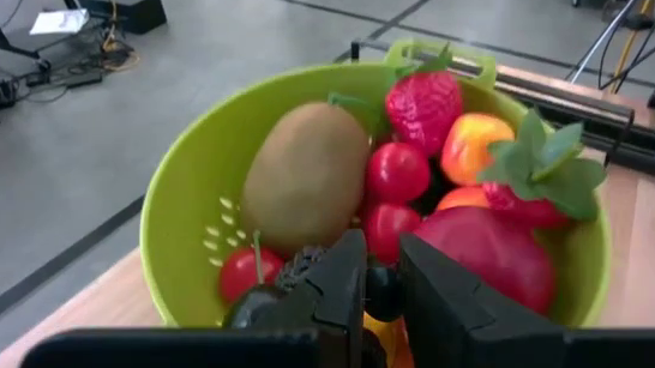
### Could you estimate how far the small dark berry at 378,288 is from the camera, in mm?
Approximately 100 millimetres.

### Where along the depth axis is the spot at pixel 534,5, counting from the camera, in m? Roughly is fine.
The spot at pixel 534,5 sits about 3.17 metres away.

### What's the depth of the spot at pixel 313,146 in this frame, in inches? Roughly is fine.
Roughly 6 inches.

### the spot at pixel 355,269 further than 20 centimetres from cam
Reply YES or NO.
NO

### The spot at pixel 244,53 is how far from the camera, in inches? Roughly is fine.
About 104 inches from the camera.

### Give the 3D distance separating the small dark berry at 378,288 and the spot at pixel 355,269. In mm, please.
About 22 millimetres, straight-line.

